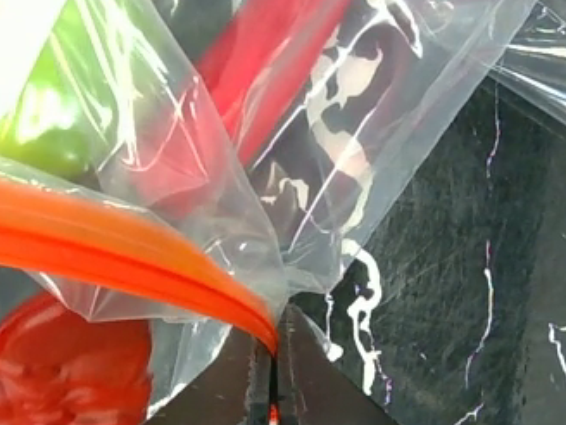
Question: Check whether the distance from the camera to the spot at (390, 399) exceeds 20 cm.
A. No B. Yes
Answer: B

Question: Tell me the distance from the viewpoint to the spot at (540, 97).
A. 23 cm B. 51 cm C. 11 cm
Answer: A

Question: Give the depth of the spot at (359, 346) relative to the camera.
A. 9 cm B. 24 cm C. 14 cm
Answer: B

